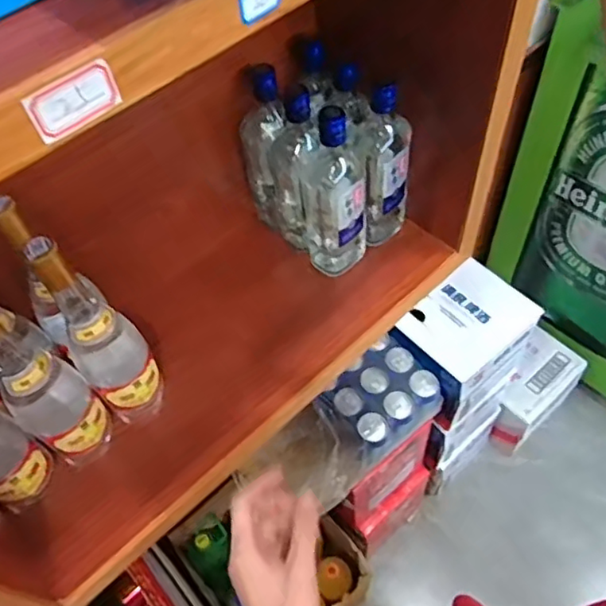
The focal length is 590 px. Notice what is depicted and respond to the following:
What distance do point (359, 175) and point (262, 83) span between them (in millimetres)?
154

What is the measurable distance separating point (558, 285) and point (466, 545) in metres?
0.727

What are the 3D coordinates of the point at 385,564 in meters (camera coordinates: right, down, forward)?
(0.211, 0.668, 1.506)

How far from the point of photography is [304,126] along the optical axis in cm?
67.8

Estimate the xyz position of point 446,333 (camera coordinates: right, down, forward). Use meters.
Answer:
(0.280, 0.060, 1.149)

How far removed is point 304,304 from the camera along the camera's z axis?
815mm

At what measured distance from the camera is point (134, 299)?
74.4 centimetres

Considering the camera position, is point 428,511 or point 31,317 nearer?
point 31,317

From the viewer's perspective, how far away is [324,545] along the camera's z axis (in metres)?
1.444

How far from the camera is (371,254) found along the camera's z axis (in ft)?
2.672

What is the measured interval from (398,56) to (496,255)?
1.023 m

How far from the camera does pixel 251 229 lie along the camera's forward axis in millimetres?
810

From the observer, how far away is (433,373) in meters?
1.096

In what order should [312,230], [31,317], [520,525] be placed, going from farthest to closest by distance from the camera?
[520,525] → [312,230] → [31,317]

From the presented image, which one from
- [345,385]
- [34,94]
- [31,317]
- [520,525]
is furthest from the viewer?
[520,525]

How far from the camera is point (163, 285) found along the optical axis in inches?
29.81

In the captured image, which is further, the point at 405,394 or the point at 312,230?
the point at 405,394

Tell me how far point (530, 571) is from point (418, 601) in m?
0.308

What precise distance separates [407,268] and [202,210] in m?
0.289

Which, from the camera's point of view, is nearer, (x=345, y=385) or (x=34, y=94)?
(x=34, y=94)

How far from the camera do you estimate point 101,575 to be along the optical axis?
61.7 centimetres

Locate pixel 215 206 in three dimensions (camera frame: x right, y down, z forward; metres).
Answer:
(-0.115, -0.128, 0.779)

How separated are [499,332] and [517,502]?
2.165 ft
